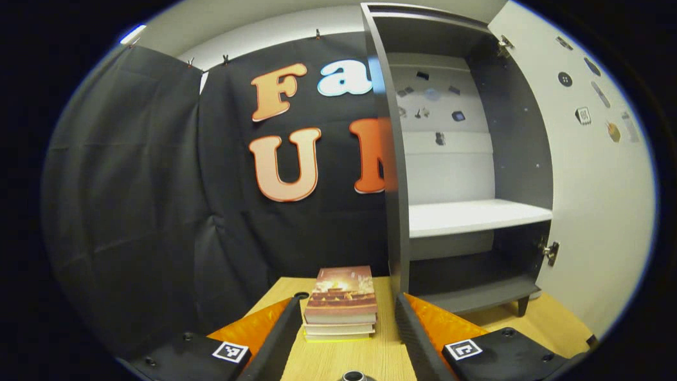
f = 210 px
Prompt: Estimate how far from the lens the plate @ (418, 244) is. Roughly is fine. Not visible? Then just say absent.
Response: absent

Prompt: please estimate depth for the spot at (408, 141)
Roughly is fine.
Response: The spot at (408, 141) sits about 0.57 m away.

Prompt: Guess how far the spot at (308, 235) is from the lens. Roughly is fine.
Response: The camera is 0.85 m from the spot at (308, 235).

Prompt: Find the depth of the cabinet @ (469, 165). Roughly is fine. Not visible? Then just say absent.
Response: About 0.55 m from the camera.

